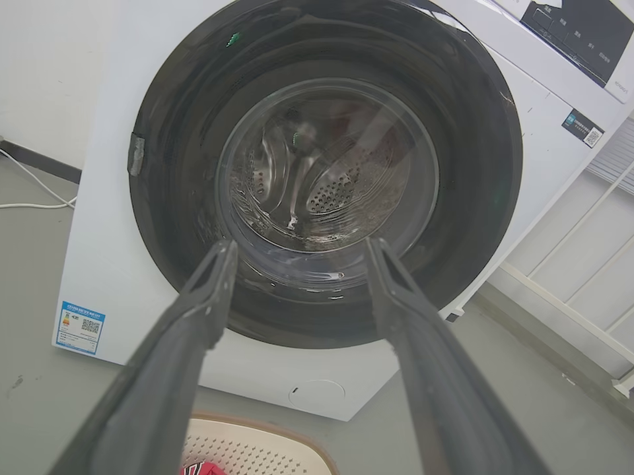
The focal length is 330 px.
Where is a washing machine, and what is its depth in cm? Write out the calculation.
Location: (316, 124)
Endpoints: (93, 132), (534, 222)
Size in the image = sqrt((534 - 93)**2 + (222 - 132)**2) = 450 px
True size ~ 62.7 cm
Depth = focal length * true size / size in the image = 330 * 62.7 / 450 = 46.0 cm
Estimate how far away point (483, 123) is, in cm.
37.9
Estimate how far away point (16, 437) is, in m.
0.463
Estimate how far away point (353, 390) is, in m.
0.667
